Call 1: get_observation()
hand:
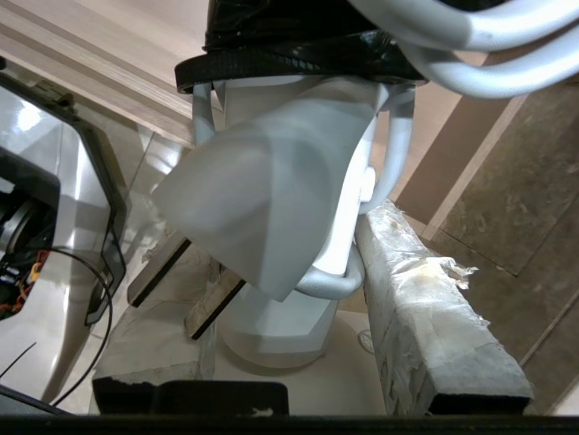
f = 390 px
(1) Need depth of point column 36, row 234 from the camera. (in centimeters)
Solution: 72.0
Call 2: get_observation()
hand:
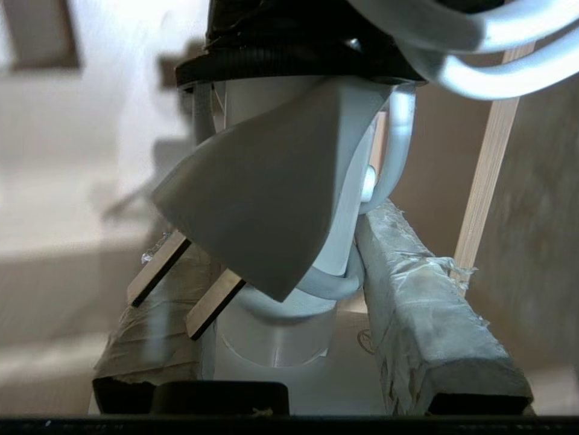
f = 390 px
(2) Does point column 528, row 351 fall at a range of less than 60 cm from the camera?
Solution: Yes
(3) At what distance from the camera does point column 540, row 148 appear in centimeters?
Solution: 30.1
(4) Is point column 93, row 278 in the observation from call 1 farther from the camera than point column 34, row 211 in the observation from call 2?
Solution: Yes
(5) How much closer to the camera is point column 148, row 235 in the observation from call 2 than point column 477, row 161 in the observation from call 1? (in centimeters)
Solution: 23.9
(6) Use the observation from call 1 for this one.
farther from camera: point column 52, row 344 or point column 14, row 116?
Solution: point column 52, row 344
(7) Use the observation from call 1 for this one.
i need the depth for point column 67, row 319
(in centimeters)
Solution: 69.8
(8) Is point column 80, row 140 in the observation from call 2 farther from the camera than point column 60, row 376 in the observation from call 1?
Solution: No
